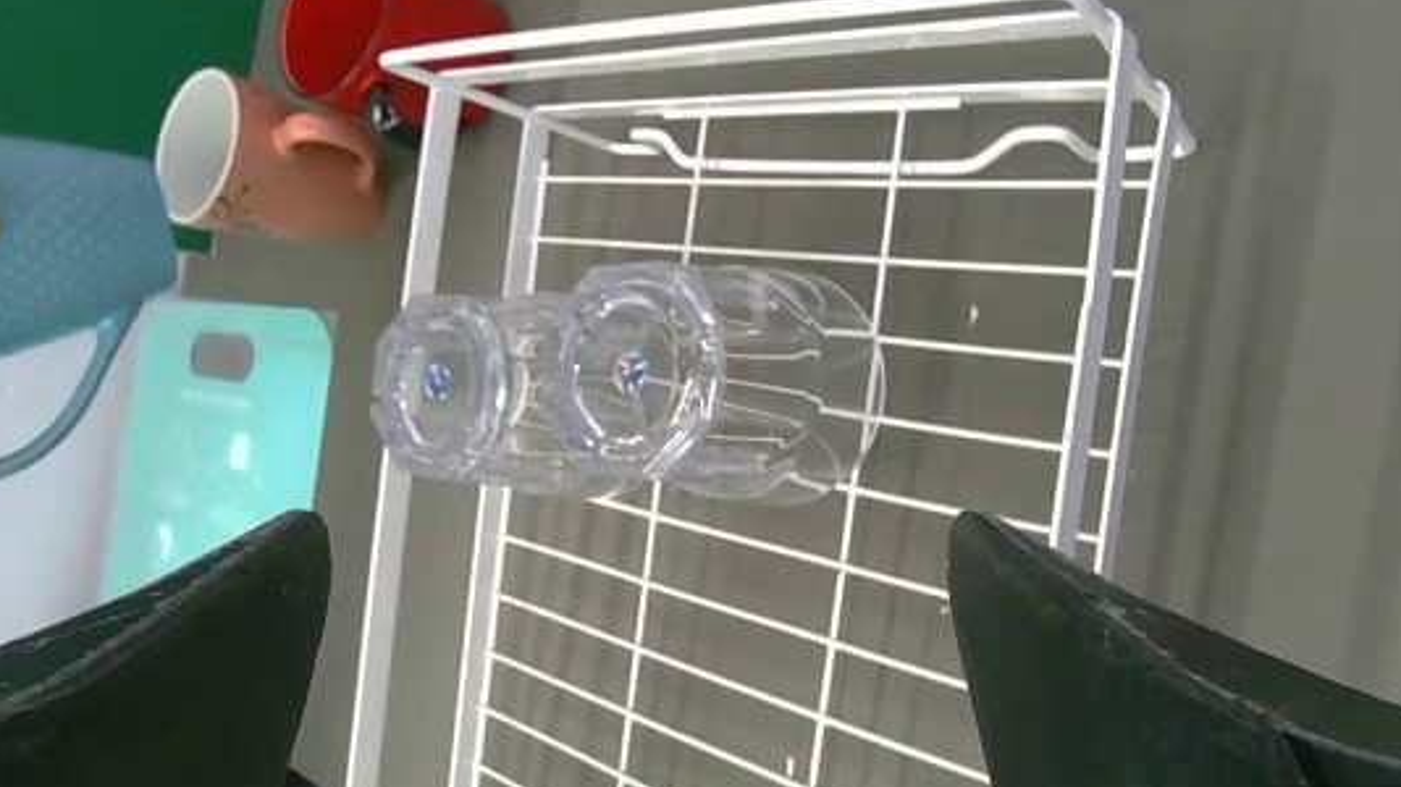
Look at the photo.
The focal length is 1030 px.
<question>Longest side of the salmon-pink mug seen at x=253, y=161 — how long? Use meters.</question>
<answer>approx. 0.116 meters</answer>
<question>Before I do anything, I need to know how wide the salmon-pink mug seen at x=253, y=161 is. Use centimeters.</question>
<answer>approx. 7.1 centimeters</answer>
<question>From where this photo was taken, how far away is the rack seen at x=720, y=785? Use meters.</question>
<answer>approx. 0.415 meters</answer>
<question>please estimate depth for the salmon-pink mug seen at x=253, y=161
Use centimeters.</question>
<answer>approx. 51.4 centimeters</answer>
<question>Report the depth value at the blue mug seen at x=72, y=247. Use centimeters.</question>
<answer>approx. 33.8 centimeters</answer>
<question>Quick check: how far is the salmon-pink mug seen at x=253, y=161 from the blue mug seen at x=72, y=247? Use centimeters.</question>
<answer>approx. 19.0 centimeters</answer>
